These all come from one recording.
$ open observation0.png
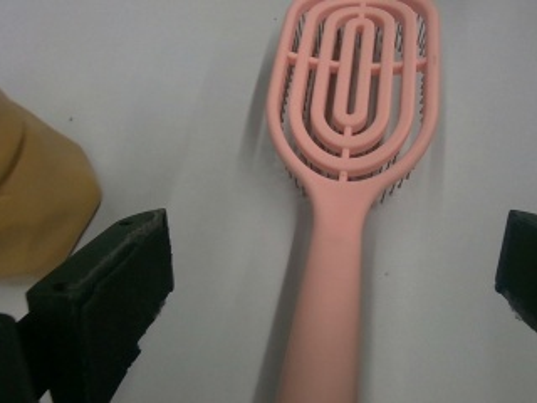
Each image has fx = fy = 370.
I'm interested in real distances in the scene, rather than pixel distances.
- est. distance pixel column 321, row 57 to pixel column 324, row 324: 116 millimeters
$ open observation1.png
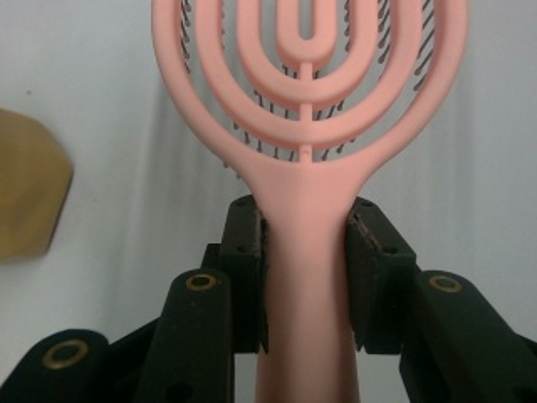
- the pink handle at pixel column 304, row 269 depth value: 75 millimeters
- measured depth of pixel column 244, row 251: 68 millimeters
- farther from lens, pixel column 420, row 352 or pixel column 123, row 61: pixel column 123, row 61
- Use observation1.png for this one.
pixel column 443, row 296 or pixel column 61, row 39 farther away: pixel column 61, row 39
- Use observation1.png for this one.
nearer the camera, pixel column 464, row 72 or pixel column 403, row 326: pixel column 403, row 326
